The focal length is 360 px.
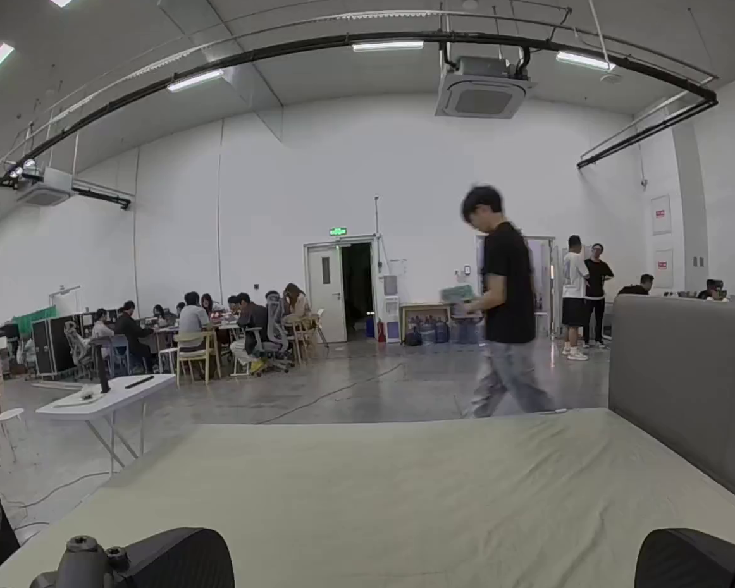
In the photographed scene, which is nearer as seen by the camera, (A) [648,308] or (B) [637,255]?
(A) [648,308]

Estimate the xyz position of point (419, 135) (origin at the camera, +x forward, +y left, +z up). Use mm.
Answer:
(7241, -984, 3406)

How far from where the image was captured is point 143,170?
26.116ft

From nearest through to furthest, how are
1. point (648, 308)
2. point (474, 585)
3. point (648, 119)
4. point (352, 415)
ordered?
point (474, 585), point (648, 308), point (352, 415), point (648, 119)

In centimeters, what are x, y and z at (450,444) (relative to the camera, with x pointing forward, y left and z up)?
(114.1, -27.8, -52.0)

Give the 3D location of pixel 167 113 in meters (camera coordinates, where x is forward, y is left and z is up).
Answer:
(6.881, 4.590, 4.174)

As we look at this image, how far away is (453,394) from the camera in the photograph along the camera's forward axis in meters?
3.422

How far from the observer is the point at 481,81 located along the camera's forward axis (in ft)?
11.320

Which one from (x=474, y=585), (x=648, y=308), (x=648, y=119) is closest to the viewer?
(x=474, y=585)

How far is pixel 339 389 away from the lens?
393.8 cm

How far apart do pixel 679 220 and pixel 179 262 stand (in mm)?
10971

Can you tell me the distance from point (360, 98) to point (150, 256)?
598.9 centimetres

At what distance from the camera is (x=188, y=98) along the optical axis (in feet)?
21.282

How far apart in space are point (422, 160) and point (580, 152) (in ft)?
11.895

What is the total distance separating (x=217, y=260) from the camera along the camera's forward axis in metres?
7.713

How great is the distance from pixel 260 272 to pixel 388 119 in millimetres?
4211

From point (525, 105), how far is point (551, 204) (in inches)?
94.96

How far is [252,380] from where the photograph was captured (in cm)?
462.9

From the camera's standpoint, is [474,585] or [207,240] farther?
[207,240]

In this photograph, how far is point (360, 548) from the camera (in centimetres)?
64.9

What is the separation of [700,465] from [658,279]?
25.493 feet

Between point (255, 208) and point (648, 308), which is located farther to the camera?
point (255, 208)

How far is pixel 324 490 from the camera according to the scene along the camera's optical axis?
918 mm
